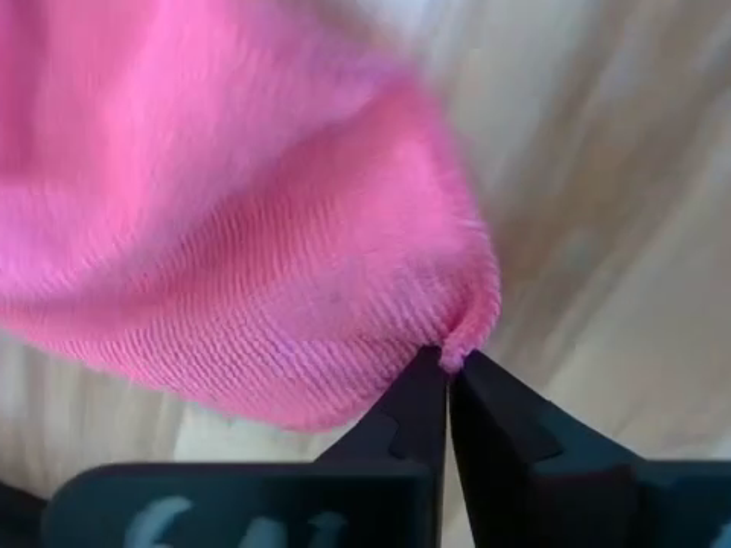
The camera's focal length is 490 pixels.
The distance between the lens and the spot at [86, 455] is 6.7 inches.
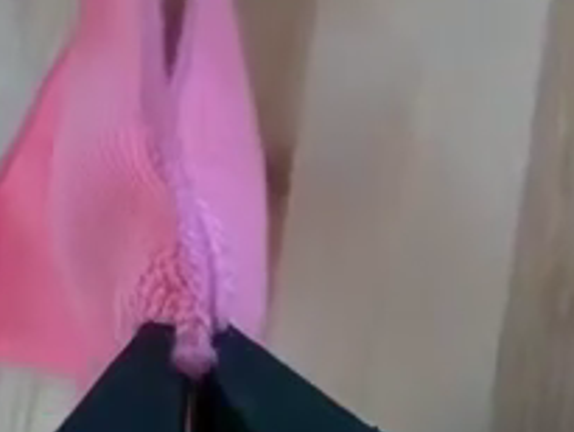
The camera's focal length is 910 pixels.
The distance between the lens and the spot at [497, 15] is 14.8 inches.
